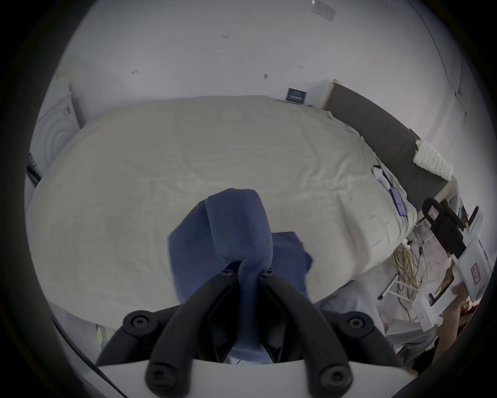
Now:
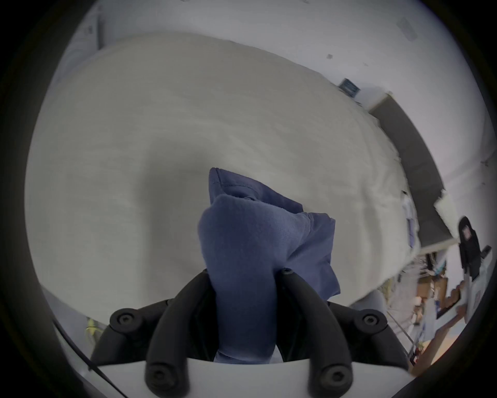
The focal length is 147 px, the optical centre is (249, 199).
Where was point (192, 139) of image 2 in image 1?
[125, 194]
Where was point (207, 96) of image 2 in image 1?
[136, 163]
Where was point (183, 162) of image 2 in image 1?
[120, 208]
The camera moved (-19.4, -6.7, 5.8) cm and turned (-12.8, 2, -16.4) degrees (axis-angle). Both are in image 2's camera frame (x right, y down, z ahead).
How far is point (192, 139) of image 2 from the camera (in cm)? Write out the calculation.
Same point in image 1: (125, 194)
Lens distortion: too large to triangulate
Depth ≈ 17.2 cm
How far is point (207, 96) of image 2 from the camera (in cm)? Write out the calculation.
Same point in image 1: (136, 163)
Lens distortion: too large to triangulate
Depth ≈ 20.7 cm
